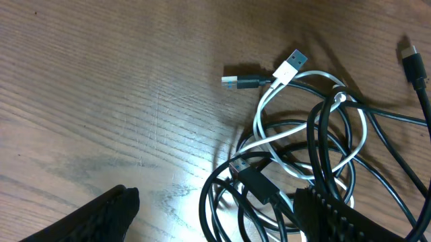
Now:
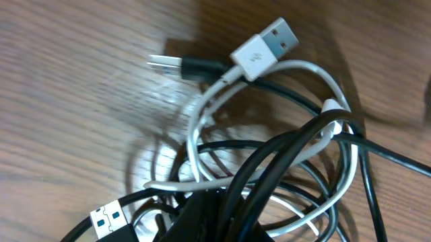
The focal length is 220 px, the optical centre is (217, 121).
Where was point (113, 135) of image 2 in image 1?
[193, 129]
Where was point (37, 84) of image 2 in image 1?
[154, 99]
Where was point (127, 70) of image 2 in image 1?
[207, 88]
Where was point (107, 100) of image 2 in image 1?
[193, 107]
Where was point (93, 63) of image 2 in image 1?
[188, 85]
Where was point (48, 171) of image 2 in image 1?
[147, 158]
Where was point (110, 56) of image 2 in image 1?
[198, 81]
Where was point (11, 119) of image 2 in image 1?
[133, 122]
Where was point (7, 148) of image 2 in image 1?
[126, 142]
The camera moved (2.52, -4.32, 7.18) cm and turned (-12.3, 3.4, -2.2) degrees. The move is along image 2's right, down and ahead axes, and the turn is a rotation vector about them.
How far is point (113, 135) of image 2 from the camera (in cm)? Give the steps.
In image 1: (193, 129)
Lens distortion: small
Corrected for the turn = (193, 129) rotated by (12.3, -3.4, 2.2) degrees = (180, 80)
Parallax in x = 180 − 113 = 67 px
Pixels from centre = 180 − 217 = -37 px
Depth = (focal length × move right − pixels from centre × move ahead) / parallax = (220 × 2.52 − (-37) × 7.18) / 67 = (554.4 − (-265.66)) / 67 = 820.06 / 67 = 12.2 cm
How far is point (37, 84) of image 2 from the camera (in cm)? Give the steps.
In image 1: (154, 99)
Lens distortion: small
Corrected for the turn = (154, 99) rotated by (12.3, -3.4, 2.2) degrees = (138, 46)
Parallax in x = 138 − 37 = 101 px
Pixels from centre = 138 − 217 = -79 px
Depth = (focal length × move right − pixels from centre × move ahead) / parallax = (220 × 2.52 − (-79) × 7.18) / 101 = (554.4 − (-567.22)) / 101 = 1121.62 / 101 = 11.1 cm
